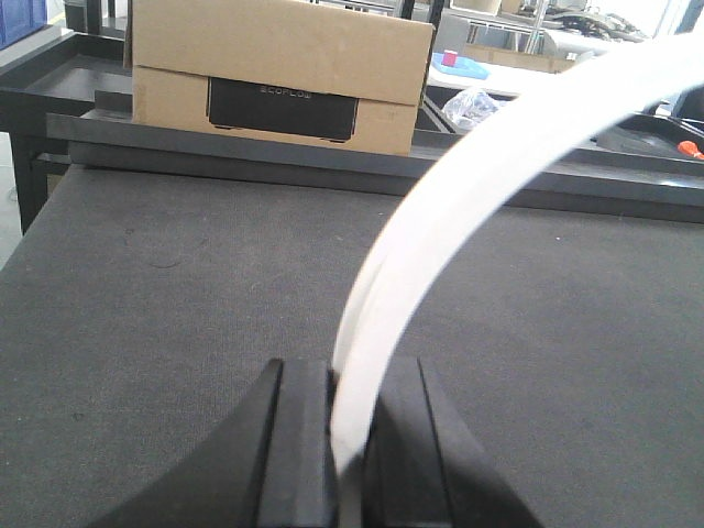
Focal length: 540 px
**Judge whether the white PVC pipe near (483, 154) lies more than 0.2 m away from the camera.
1. No
2. Yes**
1. No

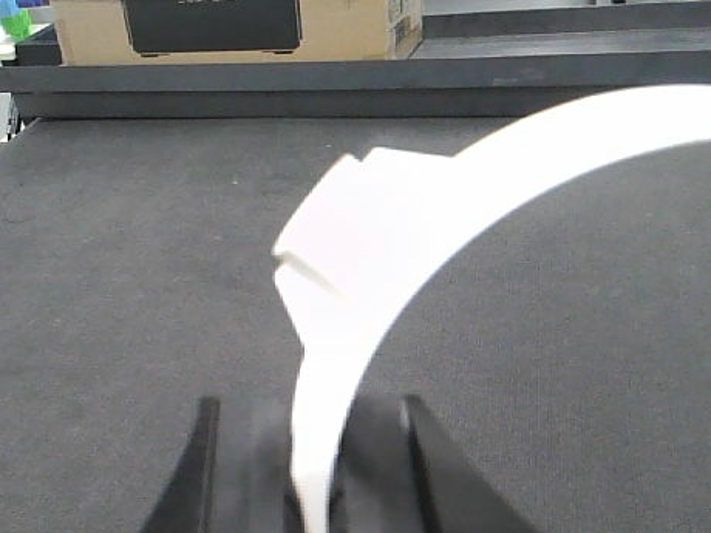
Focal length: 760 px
**Judge whether the surface at (316, 53) lies more than 0.44 m away from the camera.
1. Yes
2. No**
1. Yes

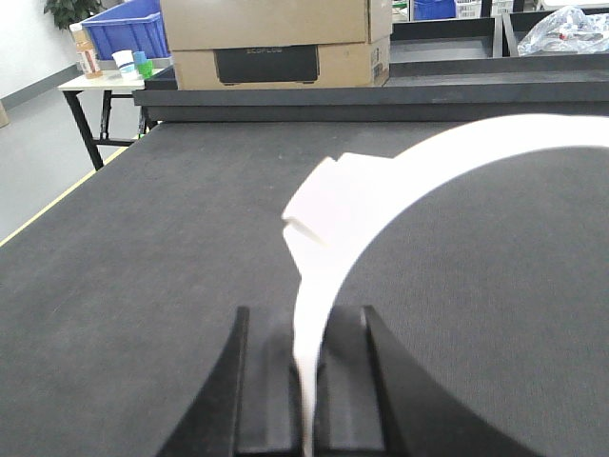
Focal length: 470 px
**Judge whether the blocky fitting near (324, 205) lies more than 0.3 m away from the camera.
1. Yes
2. No**
2. No

